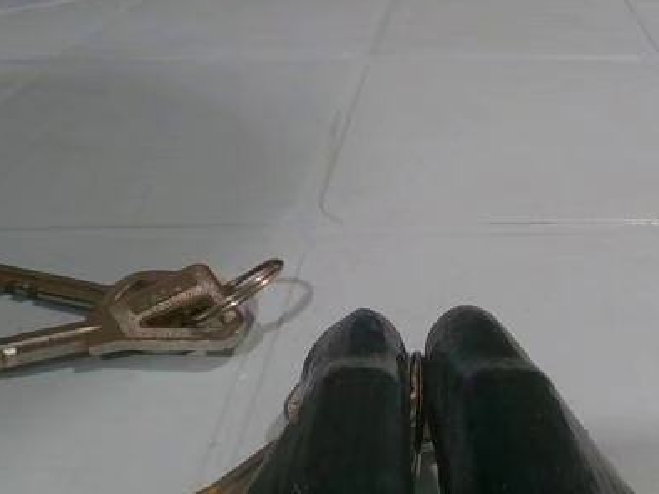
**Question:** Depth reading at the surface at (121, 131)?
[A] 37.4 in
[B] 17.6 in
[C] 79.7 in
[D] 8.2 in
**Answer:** D

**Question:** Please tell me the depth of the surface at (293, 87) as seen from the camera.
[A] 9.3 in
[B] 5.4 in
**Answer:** A

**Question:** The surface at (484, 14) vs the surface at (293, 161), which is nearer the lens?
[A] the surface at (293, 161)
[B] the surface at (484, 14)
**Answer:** A

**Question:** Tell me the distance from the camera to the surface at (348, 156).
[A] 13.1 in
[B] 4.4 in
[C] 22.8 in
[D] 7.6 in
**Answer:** D

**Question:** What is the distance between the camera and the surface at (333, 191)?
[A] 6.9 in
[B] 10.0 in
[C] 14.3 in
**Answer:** A

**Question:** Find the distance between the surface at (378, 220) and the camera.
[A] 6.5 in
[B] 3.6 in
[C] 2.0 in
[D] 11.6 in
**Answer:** A

